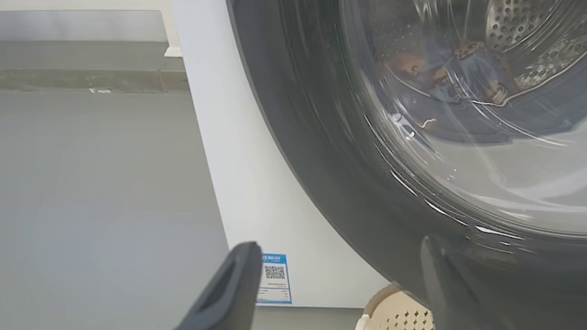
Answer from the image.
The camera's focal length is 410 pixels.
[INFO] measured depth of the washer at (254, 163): 44.0 cm
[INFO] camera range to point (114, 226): 76.3 cm
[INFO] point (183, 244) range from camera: 72.4 cm
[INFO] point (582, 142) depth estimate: 38.4 cm
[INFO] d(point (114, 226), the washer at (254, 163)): 44.0 cm
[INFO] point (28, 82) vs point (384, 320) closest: Point (384, 320)
